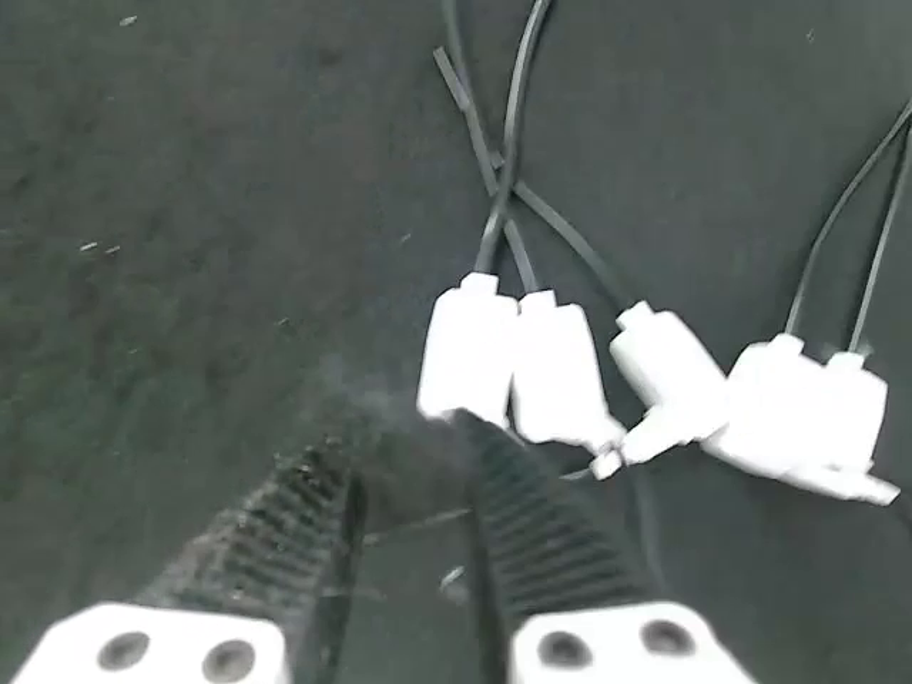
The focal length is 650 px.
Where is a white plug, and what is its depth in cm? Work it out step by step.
Position in the image: (470, 345)
Opposite edges: (427, 341), (513, 352)
Size in the image = sqrt((513 - 427)^2 + (352 - 341)^2) = 87 px
Real size ≈ 3.1 cm
Distance = focal length * real size / size in the image = 650 * 3.1 / 87 = 23.2 cm
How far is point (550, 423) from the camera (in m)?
0.231
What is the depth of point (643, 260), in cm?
26.9
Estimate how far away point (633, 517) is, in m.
0.268
